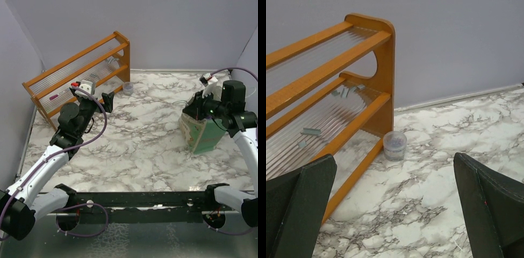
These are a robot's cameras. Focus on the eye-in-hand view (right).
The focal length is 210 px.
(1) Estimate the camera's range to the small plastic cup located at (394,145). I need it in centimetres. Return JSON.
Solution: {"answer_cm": 50.6}
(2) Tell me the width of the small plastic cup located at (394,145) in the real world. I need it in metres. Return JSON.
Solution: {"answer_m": 0.056}
